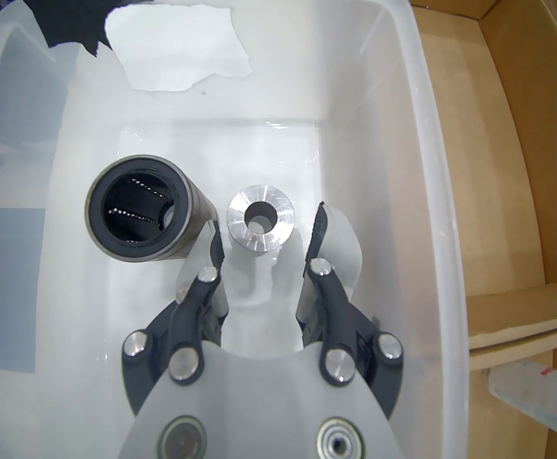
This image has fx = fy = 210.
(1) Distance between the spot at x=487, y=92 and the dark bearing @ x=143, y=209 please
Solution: Approximately 34.0 centimeters.
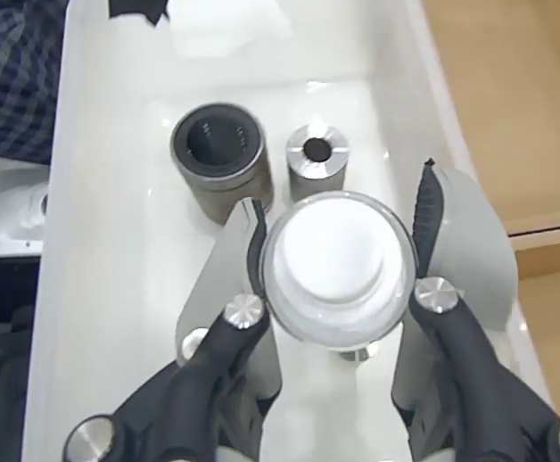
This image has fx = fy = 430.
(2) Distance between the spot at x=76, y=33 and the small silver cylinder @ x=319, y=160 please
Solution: Approximately 15.1 centimeters.
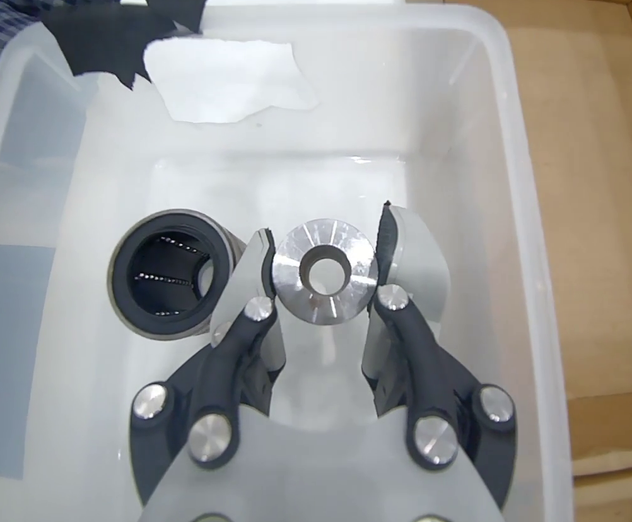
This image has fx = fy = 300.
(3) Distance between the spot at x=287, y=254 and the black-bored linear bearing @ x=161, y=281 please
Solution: Approximately 6.6 centimeters.
